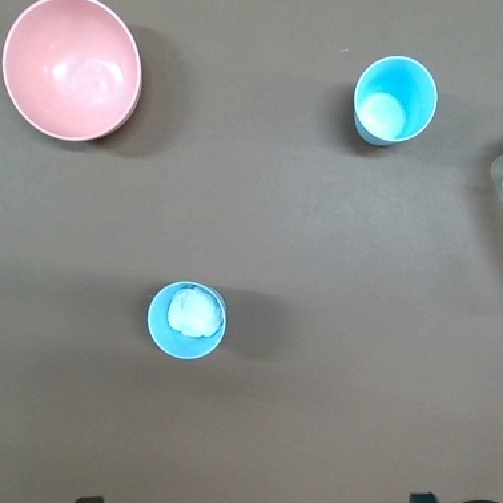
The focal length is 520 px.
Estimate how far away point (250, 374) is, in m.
0.594
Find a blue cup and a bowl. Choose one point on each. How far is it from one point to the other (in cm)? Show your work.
Blue cup: pixel (394, 91), depth: about 52.9 cm
Bowl: pixel (72, 68), depth: about 53.4 cm
Difference in the image plane: about 33.6 cm
Depth difference = 53.4 - 52.9 = 0.5 cm
Straight-line distance = sqrt(difference in the image plane^2 + depth difference^2) = sqrt(33.6^2 + 0.5^2) = 33.6 cm
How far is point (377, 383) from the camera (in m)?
0.596
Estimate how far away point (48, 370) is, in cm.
59.4
